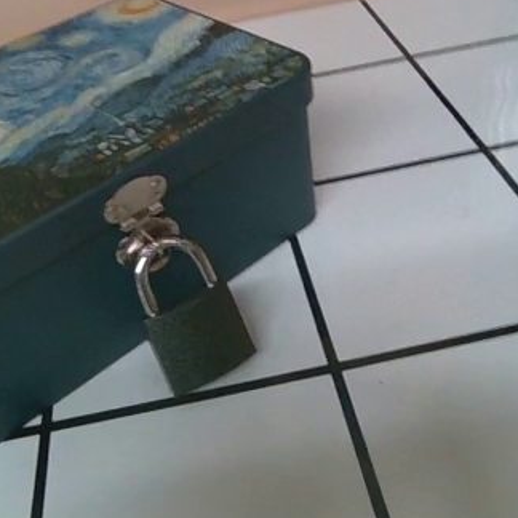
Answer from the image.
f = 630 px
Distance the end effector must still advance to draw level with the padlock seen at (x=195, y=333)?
9.6 centimeters

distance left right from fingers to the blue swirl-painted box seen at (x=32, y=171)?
6.8 centimeters to the left

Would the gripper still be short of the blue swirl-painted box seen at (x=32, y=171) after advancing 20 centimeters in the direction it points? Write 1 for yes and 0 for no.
0

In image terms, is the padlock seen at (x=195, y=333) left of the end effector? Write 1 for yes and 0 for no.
1

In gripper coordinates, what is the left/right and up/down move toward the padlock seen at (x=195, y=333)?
1.7 centimeters to the left; 6.3 centimeters down

